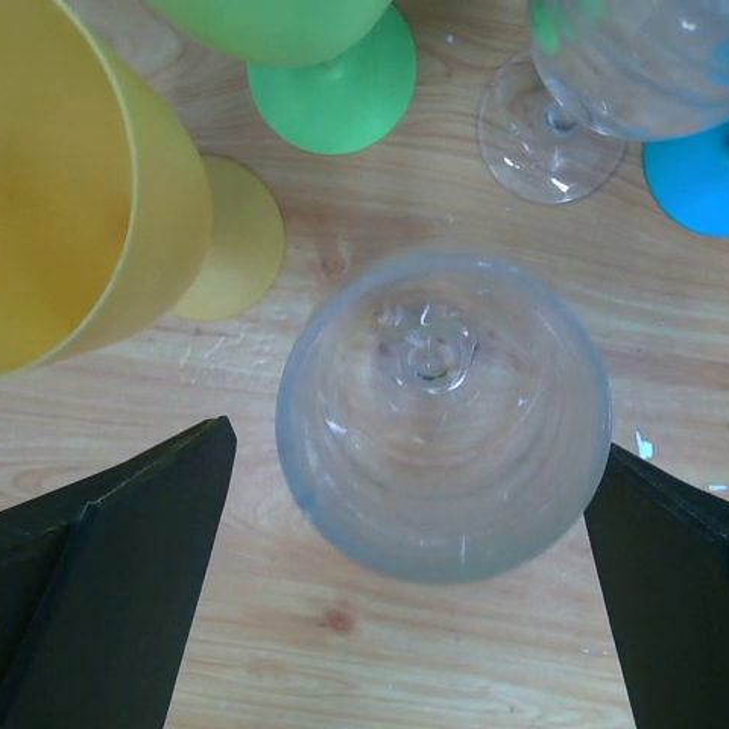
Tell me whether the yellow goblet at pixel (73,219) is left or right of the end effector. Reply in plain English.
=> Aligning the TCP with the yellow goblet at pixel (73,219) requires a shift to the left.
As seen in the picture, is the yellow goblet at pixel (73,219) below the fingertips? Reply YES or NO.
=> NO.
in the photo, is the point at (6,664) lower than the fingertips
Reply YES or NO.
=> YES.
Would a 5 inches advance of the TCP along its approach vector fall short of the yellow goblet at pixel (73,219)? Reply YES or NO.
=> NO.
